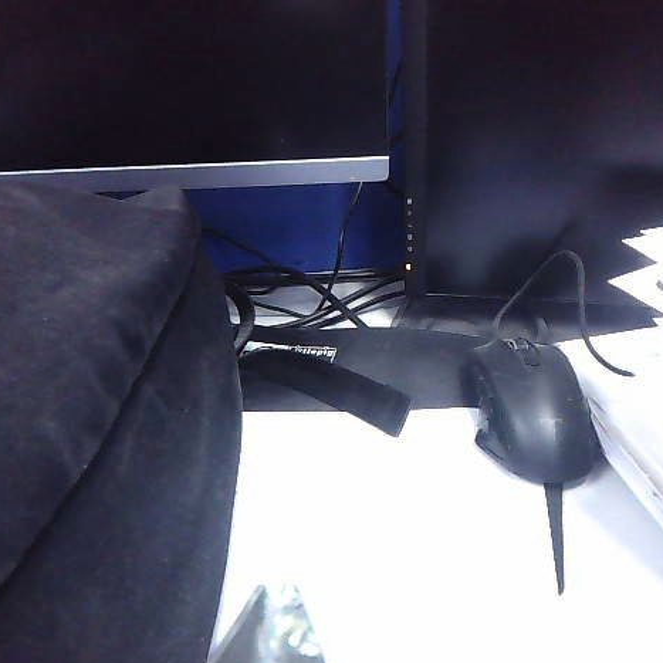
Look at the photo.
<question>What is the forward (approach-axis) distance from the jaw tips to the black mouse seen at x=533, y=412 in inches?</question>
<answer>8.7 inches</answer>
<question>Left of the end effector or right of it, where's the black mouse seen at x=533, y=412?</question>
<answer>right</answer>
